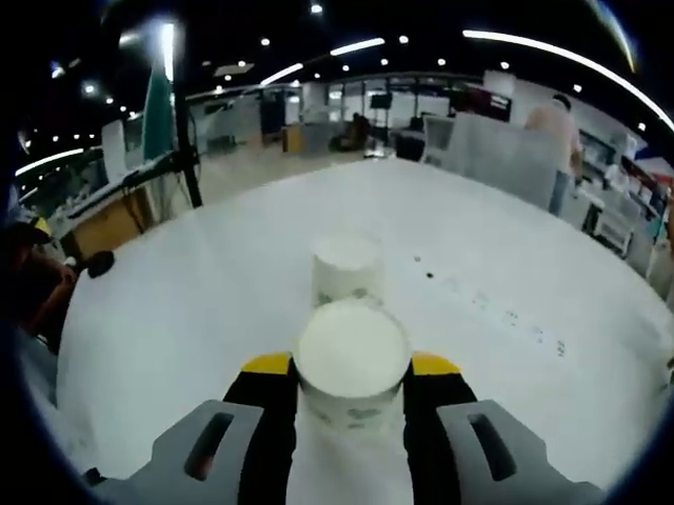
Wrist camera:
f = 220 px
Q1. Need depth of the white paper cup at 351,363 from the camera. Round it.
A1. roughly 3 inches

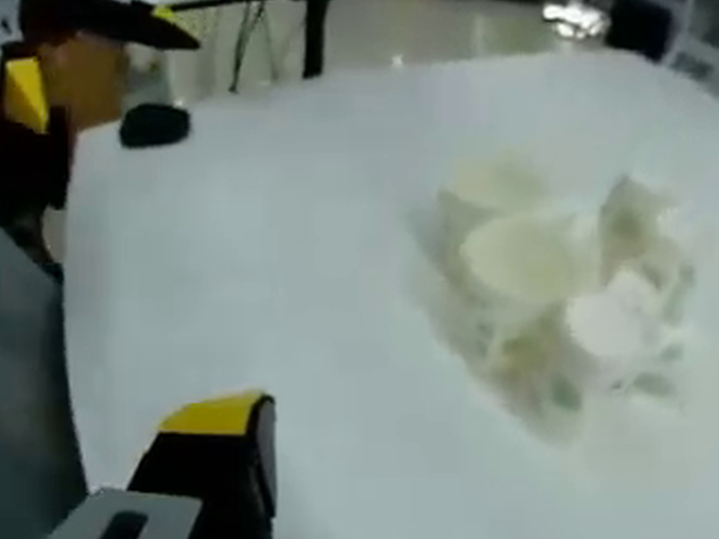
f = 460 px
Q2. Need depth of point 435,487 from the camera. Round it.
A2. roughly 10 inches

